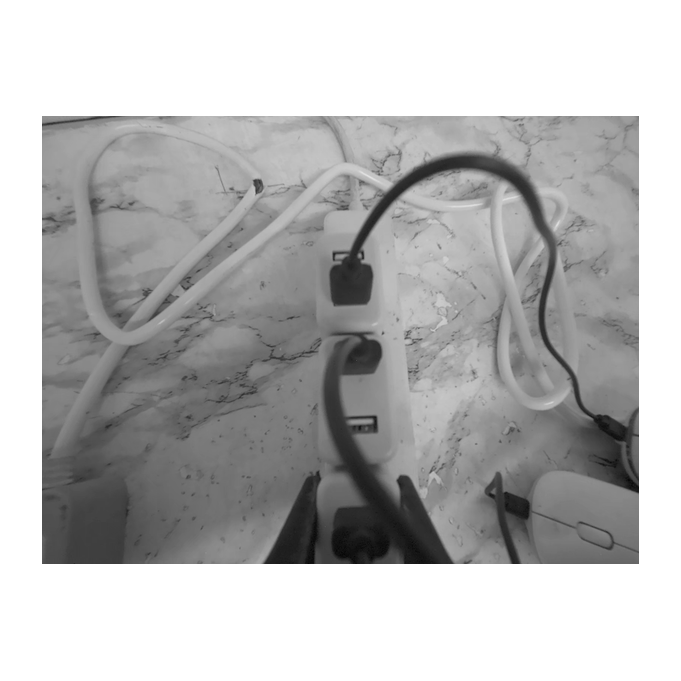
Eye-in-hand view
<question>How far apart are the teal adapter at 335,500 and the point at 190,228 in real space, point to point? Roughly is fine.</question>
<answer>~183mm</answer>
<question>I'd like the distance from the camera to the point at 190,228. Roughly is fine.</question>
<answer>~175mm</answer>
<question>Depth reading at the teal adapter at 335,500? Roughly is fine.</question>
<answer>~72mm</answer>
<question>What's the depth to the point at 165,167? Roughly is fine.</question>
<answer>~188mm</answer>
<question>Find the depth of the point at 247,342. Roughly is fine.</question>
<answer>~158mm</answer>
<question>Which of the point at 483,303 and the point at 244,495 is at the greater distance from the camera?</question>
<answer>The point at 483,303</answer>
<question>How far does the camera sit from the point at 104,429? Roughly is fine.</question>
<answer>~136mm</answer>
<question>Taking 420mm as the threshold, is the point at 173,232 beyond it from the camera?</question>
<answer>Nope</answer>
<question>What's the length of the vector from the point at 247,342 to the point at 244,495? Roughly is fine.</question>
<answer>~80mm</answer>
